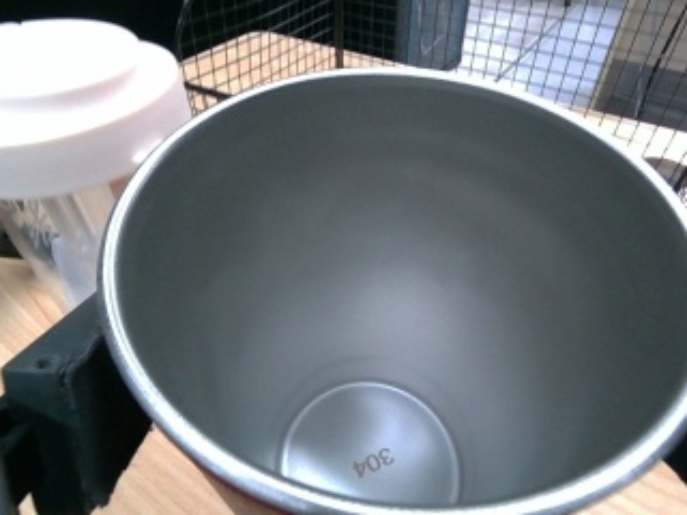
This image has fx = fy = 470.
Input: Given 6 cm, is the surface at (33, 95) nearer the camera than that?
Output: No
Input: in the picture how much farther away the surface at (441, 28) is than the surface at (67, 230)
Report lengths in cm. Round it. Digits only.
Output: 167
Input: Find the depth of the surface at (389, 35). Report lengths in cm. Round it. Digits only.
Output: 149
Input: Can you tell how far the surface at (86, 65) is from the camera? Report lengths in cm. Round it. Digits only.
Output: 14
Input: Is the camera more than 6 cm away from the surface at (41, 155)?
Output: Yes
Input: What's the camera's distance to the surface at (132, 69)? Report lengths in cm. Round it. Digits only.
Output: 15
